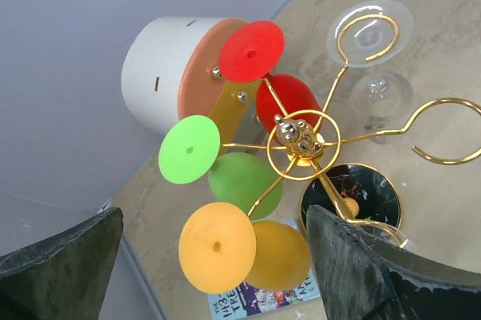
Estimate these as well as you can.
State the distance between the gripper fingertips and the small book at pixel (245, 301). 43.5 centimetres
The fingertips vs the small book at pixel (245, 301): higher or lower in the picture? higher
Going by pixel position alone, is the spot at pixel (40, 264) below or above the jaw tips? below
